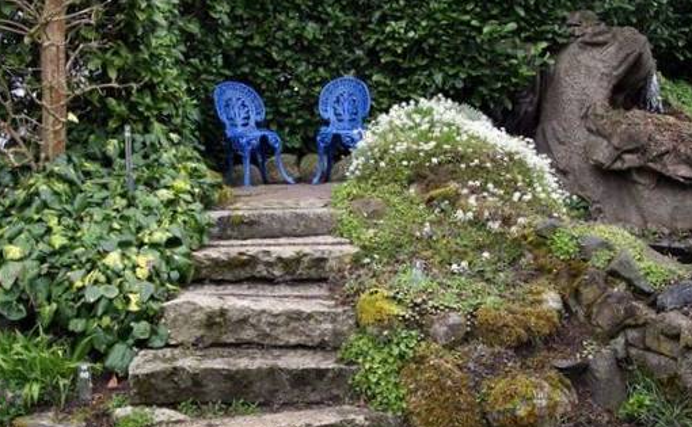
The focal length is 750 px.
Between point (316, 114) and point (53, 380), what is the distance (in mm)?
4494

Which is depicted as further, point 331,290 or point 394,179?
point 394,179

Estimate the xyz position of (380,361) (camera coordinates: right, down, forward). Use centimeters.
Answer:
(18, 77, 389)

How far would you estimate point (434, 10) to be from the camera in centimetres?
708

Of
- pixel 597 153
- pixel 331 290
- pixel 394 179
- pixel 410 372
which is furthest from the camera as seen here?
pixel 597 153

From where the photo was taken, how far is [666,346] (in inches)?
148

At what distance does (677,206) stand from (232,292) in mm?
3856

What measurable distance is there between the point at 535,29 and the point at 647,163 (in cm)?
179

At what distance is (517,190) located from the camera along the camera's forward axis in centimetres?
526

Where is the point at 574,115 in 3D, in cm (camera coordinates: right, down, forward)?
(213, -91, 692)

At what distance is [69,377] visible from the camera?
391 cm

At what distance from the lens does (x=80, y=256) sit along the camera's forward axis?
4.30m

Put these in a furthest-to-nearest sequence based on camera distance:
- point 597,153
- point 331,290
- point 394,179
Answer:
point 597,153
point 394,179
point 331,290

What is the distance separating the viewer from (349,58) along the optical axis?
25.1 feet

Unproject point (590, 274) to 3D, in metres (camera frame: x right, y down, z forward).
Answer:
(1.39, 0.35, 4.20)

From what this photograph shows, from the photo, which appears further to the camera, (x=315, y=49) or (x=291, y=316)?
(x=315, y=49)

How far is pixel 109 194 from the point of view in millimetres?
4833

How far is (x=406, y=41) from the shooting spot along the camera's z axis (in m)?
7.26

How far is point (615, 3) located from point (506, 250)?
3.92 meters

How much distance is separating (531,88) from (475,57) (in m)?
0.65

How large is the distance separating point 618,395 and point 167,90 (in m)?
3.72

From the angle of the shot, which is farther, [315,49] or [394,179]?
[315,49]

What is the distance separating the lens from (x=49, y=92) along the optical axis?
4956mm
